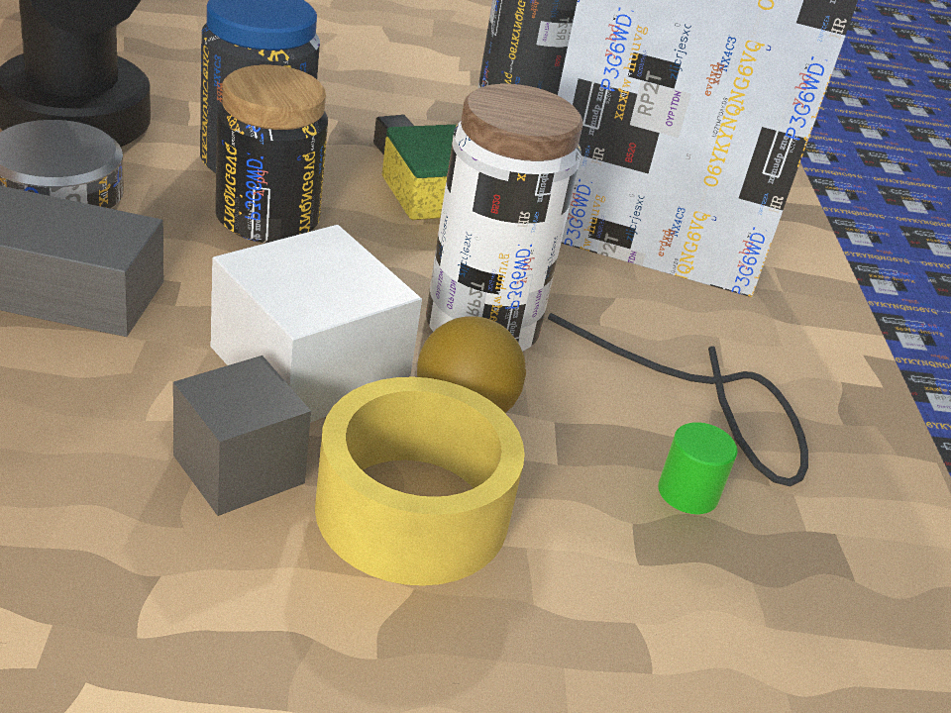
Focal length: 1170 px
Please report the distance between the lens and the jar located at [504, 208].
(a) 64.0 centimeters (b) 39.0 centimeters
a
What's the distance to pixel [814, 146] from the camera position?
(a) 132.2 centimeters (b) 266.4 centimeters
b
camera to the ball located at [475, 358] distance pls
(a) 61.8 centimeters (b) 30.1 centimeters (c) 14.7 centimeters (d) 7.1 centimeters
a
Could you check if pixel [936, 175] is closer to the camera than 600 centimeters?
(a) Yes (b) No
a
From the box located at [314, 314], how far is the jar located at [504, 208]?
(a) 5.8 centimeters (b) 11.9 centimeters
b
